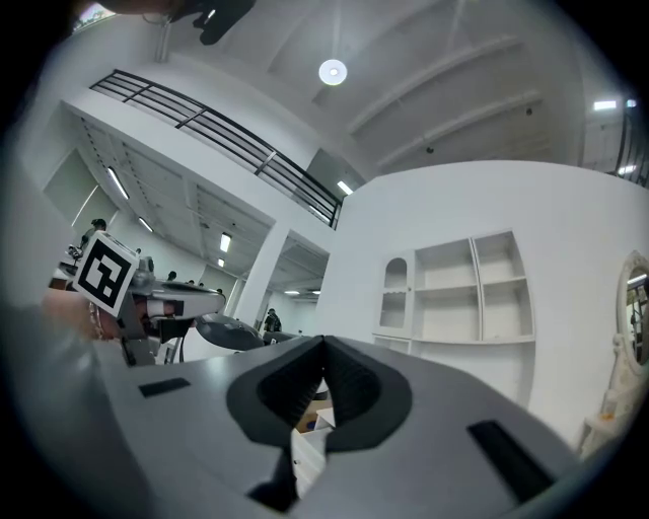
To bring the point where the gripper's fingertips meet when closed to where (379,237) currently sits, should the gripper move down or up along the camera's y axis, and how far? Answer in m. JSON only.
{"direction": "up", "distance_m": 0.327}

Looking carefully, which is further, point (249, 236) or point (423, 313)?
point (249, 236)

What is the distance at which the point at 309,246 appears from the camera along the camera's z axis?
2419mm

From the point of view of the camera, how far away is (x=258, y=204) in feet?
5.931

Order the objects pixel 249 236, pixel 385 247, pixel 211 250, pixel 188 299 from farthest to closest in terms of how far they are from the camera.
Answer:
pixel 211 250 → pixel 249 236 → pixel 385 247 → pixel 188 299

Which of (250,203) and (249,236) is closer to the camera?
(250,203)

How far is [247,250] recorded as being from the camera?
11.980 ft

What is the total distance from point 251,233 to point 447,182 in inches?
131.11

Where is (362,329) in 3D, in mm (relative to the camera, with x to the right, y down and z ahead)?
(346, 663, 1364)

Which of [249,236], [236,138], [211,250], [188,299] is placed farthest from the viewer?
[211,250]

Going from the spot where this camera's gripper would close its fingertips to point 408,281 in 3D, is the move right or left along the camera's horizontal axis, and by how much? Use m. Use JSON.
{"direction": "right", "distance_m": 0.580}

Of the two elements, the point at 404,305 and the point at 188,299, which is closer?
the point at 188,299

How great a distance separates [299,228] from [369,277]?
121.7cm

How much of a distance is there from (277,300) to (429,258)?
6502mm

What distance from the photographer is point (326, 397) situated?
1.088m

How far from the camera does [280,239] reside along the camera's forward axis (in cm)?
195.1

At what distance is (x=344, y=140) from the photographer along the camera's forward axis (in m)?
3.641

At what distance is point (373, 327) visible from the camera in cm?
102.6

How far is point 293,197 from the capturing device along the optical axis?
8.317ft

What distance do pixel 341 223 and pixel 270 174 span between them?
146.2 cm

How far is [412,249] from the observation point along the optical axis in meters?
1.075

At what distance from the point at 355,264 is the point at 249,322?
1415 mm

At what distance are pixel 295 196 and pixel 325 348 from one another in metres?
2.797

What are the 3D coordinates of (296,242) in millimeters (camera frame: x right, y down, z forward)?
(-495, -299, 2504)

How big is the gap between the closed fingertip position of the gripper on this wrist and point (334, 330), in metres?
1.705

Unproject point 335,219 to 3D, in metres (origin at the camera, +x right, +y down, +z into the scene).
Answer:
(0.173, -0.810, 2.928)

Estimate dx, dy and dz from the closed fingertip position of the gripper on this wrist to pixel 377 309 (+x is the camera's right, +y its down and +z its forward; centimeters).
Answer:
(39.0, 31.3, 96.9)
